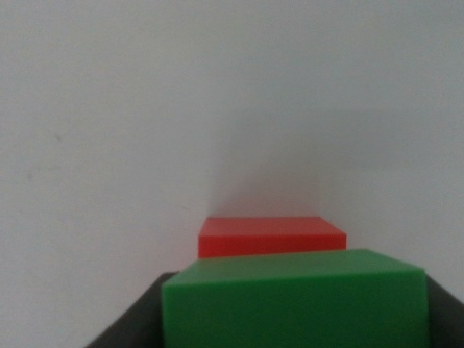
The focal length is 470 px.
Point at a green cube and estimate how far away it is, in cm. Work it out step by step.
Pixel: (297, 313)
Endpoints: (163, 312), (426, 312)
Size in the image = 426 - 163 = 263 px
True size ≈ 5.3 cm
Depth = focal length × true size / size in the image = 470 × 5.3 / 263 = 9.5 cm
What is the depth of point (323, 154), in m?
0.21
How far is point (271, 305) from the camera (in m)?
0.10
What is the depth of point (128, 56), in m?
0.20
